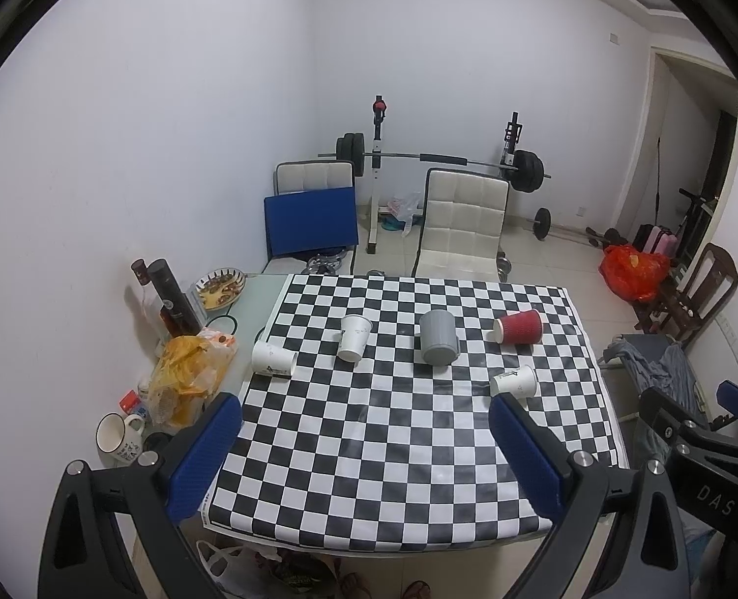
Prompt: Depth order question: does the yellow bag located at 190,381 come after the dark bottle located at 172,297 going away from the camera?
Response: Nope

Prompt: depth of the white paper cup located at 354,337
Give it in mm. Digits only.
Response: 652

Prompt: how far the surface at 254,528 from the grey mug located at 438,337
Give it in mm. Digits only.
Response: 530

Prompt: distance camera the red cup located at 517,327
Give it in mm. Digits only.
Response: 661

Prompt: Out of the checkered table located at 411,454 and the grey mug located at 438,337, which one is the farther away?
Response: grey mug

Prompt: What's the range from the camera to the surface at 385,317 (mm)? Digits only.
Response: 772

Prompt: is the surface at 525,270 nearer to camera compared to the surface at 252,77
Response: Nope

Prompt: Would the surface at 254,528 be more than 200mm from the camera in this shot?
Response: Yep

